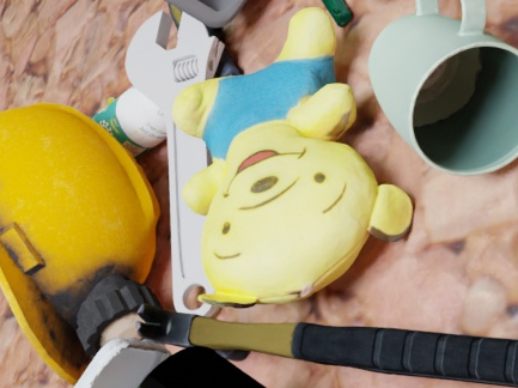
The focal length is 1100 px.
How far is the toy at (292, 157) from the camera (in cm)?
75.4
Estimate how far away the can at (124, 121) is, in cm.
97.8
